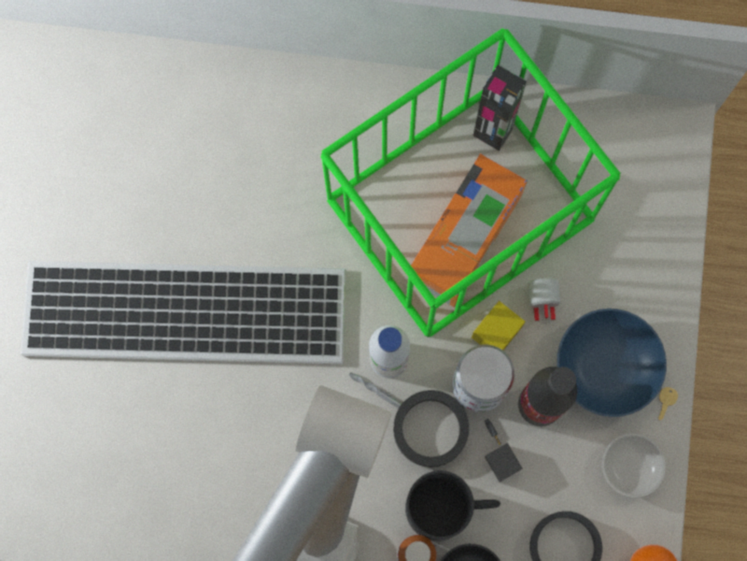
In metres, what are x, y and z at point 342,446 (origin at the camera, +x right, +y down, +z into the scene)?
(-0.032, 0.168, 1.348)

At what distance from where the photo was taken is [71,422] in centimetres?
178.1

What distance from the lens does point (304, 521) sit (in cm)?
135.9

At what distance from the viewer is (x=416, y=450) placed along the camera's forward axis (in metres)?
1.770

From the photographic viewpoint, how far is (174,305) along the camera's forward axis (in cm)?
179.7

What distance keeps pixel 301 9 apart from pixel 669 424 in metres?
0.735

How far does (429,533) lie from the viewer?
1743mm

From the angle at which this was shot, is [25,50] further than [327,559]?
Yes

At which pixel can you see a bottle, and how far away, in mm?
(548,395), 1608 mm

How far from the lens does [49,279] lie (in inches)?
71.16

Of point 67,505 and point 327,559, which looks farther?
point 67,505

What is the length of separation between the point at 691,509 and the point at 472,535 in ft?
3.322

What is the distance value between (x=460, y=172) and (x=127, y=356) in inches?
20.56

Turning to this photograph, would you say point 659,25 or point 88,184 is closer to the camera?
point 659,25

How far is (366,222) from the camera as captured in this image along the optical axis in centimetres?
165.3

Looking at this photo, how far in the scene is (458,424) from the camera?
5.813 ft

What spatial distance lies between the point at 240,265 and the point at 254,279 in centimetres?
3.5

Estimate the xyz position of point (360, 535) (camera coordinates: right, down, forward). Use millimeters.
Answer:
(-17, 334, 1747)
